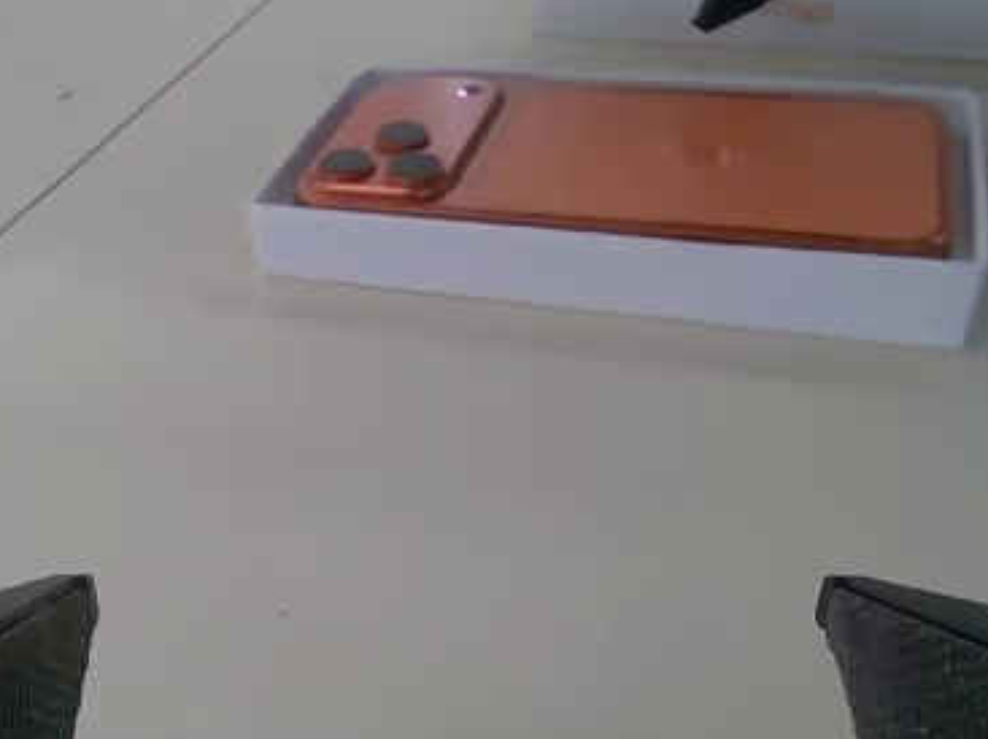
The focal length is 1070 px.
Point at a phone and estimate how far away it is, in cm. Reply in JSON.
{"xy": [657, 160], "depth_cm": 27.2}
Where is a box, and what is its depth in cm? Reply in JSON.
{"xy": [616, 287], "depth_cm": 25.5}
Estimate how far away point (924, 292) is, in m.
0.227
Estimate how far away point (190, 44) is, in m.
0.424
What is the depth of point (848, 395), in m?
0.225
